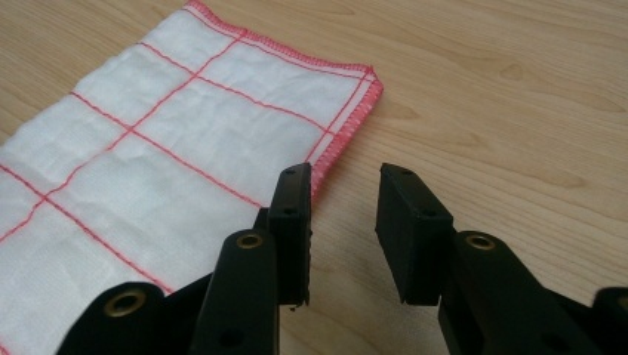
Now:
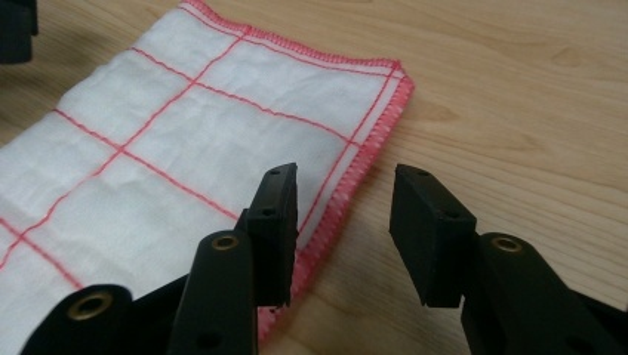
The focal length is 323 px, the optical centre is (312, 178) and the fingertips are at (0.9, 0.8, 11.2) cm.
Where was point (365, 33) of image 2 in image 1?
[345, 41]
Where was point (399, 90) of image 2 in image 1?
[370, 91]
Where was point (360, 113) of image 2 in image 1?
[336, 108]
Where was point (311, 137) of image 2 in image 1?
[294, 126]
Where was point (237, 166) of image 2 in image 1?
[231, 147]
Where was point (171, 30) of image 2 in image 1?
[176, 29]
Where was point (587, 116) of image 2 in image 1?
[523, 120]
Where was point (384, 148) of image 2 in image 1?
[354, 138]
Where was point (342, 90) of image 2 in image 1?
[323, 89]
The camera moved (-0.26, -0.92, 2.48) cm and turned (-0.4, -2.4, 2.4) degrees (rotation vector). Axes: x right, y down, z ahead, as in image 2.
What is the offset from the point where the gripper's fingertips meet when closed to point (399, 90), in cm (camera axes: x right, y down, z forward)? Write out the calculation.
In image 1: (370, 91)
Lens distortion: small
With the camera's turn undone = (370, 91) rotated by (0.4, 2.4, -2.4) degrees = (380, 85)
Disparity in x = 380 - 399 = -19 px
Pixels from centre = 380 - 312 = 68 px
Depth = (focal length × move right - pixels from centre × move ahead) / disparity = (323 × (-0.26) - 68 × 2.48) / (-19) = (-83.98 - 168.64) / (-19) = -252.62 / (-19) = 13.3 cm
Right of the camera = (x - centre x) × depth / focal length = (399 - 312) × 13.3 / 323 = 3.6 cm
Down from the camera = (y - centre y) × depth / focal length = (90 - 178) × 13.3 / 323 = -3.6 cm
From the fingertips = (right, down, depth) - fingertips = (3.6, -3.6, 13.3) - (0.9, 0.8, 11.2) = (2.7, -4.4, 2.1) cm
Would the fingertips close on that exact spot? no
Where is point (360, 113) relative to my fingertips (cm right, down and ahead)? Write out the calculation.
In image 1: (336, 108)
Lens distortion: small, but the parallax is too slight for a reliable depth
Estimated depth ≈ 13.1 cm
Right of the camera = (x - centre x) × depth / focal length = (360 - 312) × 13.1 / 323 = 1.9 cm
Down from the camera = (y - centre y) × depth / focal length = (113 - 178) × 13.1 / 323 = -2.6 cm
From the fingertips = (right, down, depth) - fingertips = (1.9, -2.6, 13.1) - (0.9, 0.8, 11.2) = (1.0, -3.4, 1.9) cm
Would the fingertips close on that exact spot? no
